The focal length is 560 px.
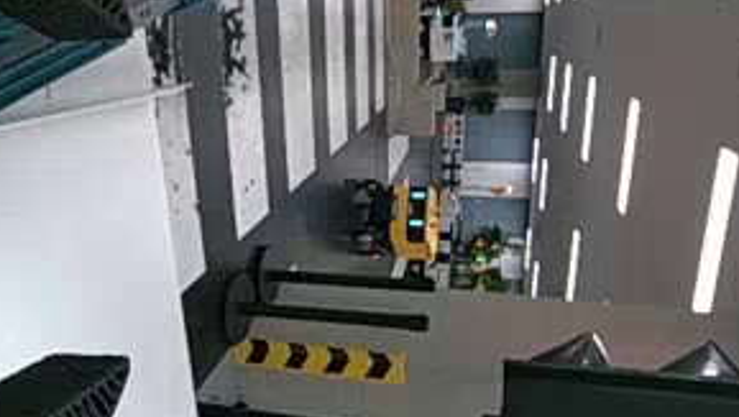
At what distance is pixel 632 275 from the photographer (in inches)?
225.34

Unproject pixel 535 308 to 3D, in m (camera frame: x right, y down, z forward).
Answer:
(0.867, 0.523, 2.976)

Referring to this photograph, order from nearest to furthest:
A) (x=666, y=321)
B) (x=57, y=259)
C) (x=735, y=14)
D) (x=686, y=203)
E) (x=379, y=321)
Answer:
(x=57, y=259)
(x=379, y=321)
(x=666, y=321)
(x=735, y=14)
(x=686, y=203)

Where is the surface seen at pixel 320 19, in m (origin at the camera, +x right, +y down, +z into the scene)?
(-0.329, -1.272, 3.678)

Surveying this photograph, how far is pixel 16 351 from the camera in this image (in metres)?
0.38

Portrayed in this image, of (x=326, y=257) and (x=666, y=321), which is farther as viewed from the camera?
(x=326, y=257)

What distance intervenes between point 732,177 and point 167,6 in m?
4.17

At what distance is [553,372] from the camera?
1622 millimetres

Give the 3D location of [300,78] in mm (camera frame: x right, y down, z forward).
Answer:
(-419, -787, 3307)

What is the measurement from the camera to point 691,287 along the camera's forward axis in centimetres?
426.5

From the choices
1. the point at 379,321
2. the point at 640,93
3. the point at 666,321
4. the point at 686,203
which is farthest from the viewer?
the point at 640,93

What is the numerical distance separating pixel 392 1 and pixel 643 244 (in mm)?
3731

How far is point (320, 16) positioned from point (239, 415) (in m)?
2.76

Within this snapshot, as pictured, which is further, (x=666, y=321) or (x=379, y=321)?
(x=666, y=321)

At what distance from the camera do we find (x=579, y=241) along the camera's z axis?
27.455ft

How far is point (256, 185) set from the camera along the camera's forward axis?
2746 mm

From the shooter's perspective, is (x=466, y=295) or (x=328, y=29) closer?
(x=466, y=295)

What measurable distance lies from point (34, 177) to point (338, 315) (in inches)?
81.98

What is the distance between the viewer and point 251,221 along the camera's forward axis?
106.24 inches

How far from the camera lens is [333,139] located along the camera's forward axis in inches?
163.13

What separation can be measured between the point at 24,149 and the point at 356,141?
15.106 feet

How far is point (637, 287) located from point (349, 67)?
3558 millimetres

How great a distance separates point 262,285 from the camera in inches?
111.44
